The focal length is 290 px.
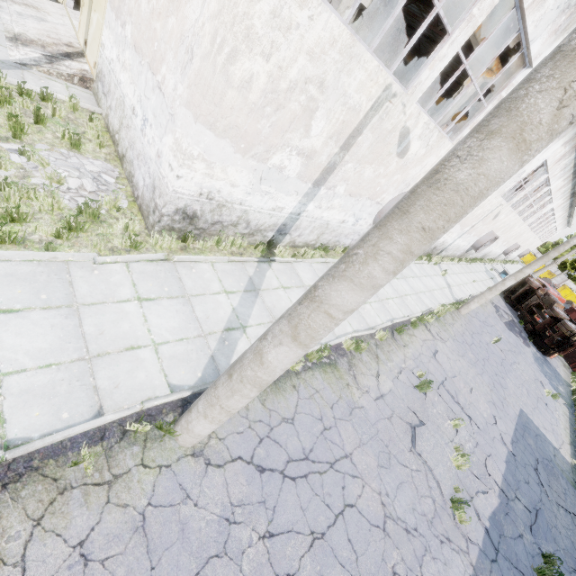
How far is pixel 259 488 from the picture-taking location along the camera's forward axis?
471cm

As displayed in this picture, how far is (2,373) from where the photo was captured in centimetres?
381

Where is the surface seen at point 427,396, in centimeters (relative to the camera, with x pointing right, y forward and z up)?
(443, 912, -343)

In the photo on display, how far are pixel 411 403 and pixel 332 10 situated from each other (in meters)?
9.31

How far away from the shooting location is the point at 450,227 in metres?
1.88

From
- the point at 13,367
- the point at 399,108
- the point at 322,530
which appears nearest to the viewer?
the point at 13,367

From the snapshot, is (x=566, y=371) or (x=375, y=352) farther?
(x=566, y=371)

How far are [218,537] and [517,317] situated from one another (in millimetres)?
29741

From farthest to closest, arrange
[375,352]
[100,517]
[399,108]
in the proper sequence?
[375,352] > [399,108] > [100,517]

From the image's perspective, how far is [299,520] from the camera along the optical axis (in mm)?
4746

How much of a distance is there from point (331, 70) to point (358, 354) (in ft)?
22.8

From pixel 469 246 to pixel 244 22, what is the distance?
86.0 ft

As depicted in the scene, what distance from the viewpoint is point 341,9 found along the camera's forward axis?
7762mm

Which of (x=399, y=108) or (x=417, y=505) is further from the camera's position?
(x=399, y=108)

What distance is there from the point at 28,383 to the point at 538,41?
13506mm

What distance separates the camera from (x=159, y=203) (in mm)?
6312

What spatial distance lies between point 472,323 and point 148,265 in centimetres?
1740

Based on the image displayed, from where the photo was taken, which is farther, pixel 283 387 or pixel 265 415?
pixel 283 387

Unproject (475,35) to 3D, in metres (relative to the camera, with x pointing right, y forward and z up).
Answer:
(6.70, 10.29, 9.02)

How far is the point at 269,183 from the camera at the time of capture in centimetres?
716

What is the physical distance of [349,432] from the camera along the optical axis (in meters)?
6.51

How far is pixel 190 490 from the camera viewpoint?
13.7ft

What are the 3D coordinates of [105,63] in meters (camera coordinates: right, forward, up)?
(-5.19, 8.20, 6.40)
